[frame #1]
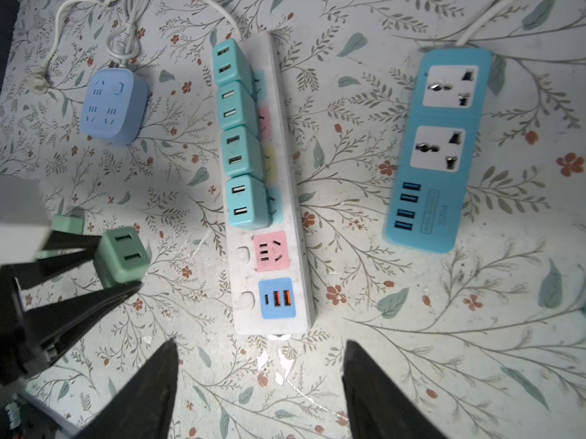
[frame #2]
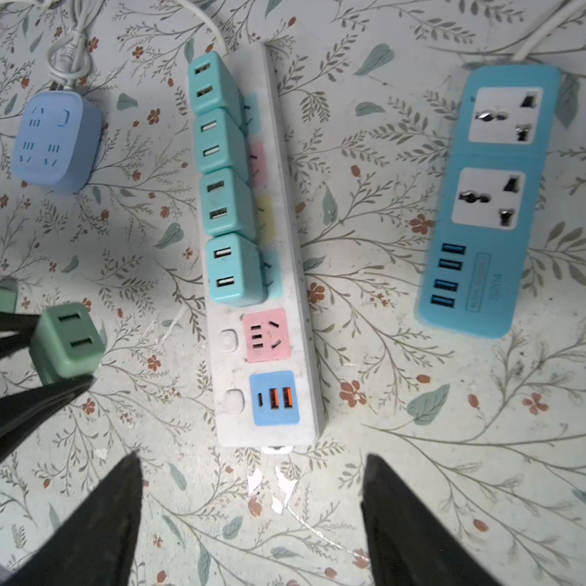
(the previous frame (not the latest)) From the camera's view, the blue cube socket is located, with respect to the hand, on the left.
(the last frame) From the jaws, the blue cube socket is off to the left as seen in the photo.
